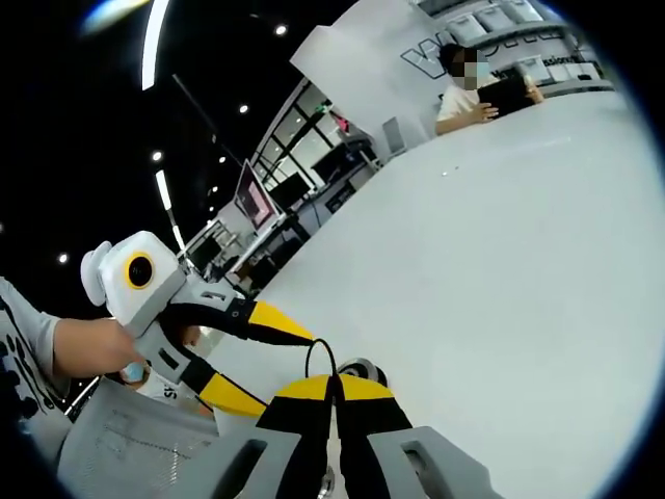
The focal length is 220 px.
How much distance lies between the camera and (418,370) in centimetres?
13.4

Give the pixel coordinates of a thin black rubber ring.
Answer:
(320, 341)

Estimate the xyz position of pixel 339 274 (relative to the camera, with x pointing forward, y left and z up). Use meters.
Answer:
(0.343, -0.007, -0.012)

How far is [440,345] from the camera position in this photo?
137 mm

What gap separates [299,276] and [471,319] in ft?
1.27

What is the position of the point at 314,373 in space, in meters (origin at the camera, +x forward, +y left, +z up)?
(0.201, 0.020, -0.106)

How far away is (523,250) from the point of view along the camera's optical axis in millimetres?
134

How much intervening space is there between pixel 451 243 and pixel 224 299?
223 millimetres

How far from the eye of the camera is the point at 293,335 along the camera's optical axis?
0.463 ft

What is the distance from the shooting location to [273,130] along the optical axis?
2.85 m

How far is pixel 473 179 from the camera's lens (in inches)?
10.88

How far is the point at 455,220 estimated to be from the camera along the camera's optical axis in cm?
23.5

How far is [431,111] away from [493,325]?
1757 millimetres

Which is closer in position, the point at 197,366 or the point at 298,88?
the point at 197,366

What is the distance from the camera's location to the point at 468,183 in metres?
0.28

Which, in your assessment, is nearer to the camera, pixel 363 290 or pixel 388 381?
pixel 388 381

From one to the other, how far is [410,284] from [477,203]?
0.466 ft

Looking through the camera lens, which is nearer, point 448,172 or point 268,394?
point 268,394
